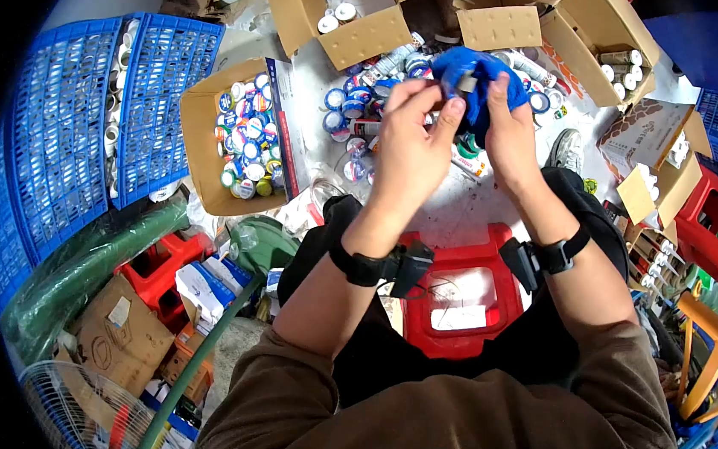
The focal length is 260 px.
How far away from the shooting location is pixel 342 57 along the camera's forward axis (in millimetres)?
525

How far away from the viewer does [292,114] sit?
770 mm

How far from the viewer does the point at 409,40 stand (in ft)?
1.591

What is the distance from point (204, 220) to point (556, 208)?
3.901 feet

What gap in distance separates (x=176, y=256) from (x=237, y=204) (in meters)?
0.491

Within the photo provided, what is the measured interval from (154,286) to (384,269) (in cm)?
111.7

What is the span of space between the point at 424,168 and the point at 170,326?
1.752 meters

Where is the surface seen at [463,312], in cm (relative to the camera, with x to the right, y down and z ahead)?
(43.5, 37.6, 100.6)

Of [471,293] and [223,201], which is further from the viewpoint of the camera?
[471,293]

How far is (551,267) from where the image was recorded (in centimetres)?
23.3

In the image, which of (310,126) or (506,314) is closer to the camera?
(506,314)

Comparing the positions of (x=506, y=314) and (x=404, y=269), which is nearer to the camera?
(x=404, y=269)

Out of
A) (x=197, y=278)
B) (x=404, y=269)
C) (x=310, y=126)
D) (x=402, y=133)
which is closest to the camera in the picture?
(x=402, y=133)

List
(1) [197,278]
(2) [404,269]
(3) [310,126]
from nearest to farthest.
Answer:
(2) [404,269]
(3) [310,126]
(1) [197,278]

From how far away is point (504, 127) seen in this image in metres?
0.206

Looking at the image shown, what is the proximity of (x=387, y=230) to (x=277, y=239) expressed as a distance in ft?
2.717

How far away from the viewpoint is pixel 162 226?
93.8cm

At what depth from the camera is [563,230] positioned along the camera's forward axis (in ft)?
0.720

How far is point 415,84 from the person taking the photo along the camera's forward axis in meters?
0.252

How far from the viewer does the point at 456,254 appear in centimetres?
87.3

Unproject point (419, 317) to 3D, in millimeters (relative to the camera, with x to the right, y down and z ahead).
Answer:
(142, 225, 597)

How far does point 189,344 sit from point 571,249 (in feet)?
4.835

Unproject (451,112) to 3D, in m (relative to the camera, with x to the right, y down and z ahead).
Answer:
(0.086, -0.108, 0.224)
